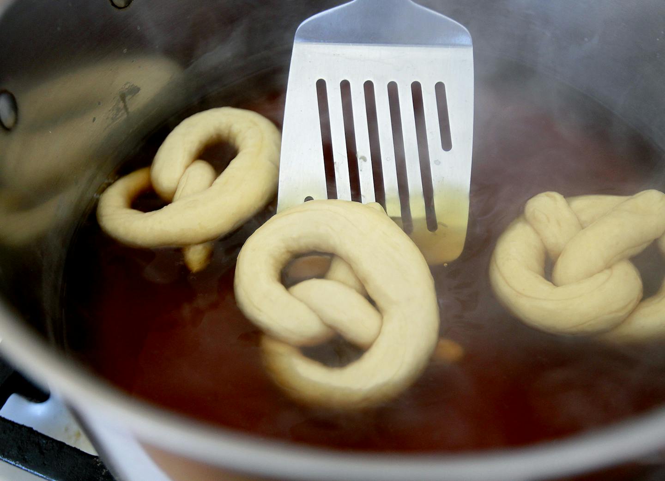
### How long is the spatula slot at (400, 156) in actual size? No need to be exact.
~67mm.

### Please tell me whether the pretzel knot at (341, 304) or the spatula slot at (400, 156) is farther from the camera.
The spatula slot.

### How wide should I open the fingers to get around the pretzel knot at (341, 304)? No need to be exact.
~78mm.

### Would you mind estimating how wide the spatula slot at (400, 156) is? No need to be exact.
~4mm.

